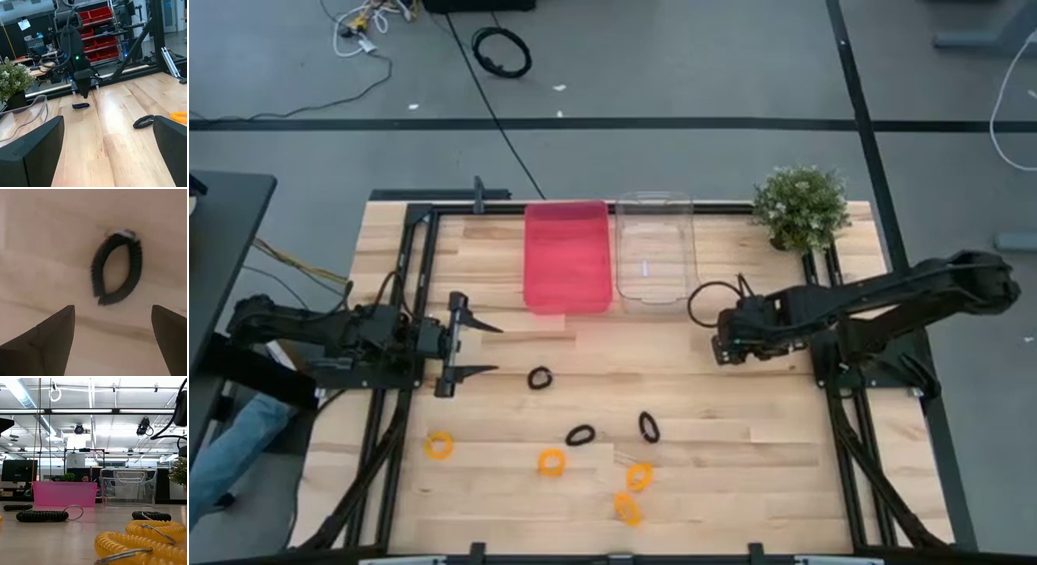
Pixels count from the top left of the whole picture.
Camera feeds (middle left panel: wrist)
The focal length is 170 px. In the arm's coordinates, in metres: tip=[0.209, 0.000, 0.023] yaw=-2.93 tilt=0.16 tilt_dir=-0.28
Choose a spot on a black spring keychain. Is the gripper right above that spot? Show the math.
Black spring keychain: at (116, 268)
Going straight down, the gripper lands at: (117, 287)
Error right in the picture ≈ -0.001 m
Error up in the picture ≈ 0.018 m
Picture right, in the arm's axes = (cos(yaw), sin(yaw)) = (cos(-2.93), sin(-2.93)) = (-0.978, -0.210)
Picture up, in the arm's axes = (-sin(yaw), cos(yaw)) = (0.210, -0.978)
Move = error right · picture right + error up · picture up = -0.001 · (-0.978, -0.210) + 0.018 · (0.210, -0.978) = (0.005, -0.017) m
Target = tip + move = (0.209, 0.000) + (0.005, -0.017) = (0.214, -0.017) m
Distance to move = √(0.005² + (-0.017)²) = 0.018 m
Lined up (within 0.02 m)? 0.018 < 0.02, so yes
